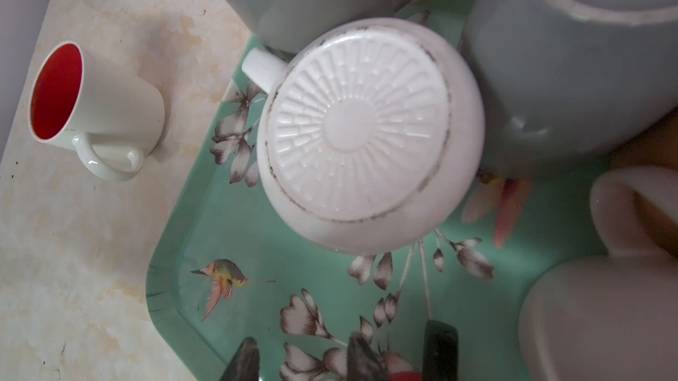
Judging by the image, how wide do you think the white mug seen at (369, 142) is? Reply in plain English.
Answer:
The physical width of the white mug seen at (369, 142) comes out to 8.7cm.
